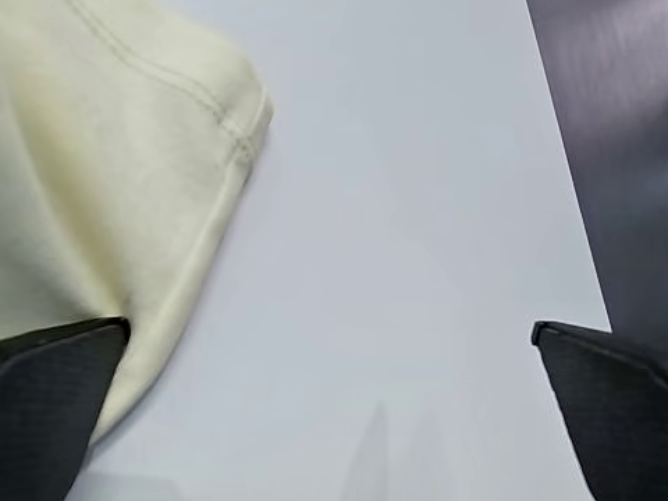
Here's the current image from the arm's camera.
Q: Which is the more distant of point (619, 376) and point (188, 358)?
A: Point (188, 358)
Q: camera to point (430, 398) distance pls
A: 169 mm
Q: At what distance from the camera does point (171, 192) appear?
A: 106 mm
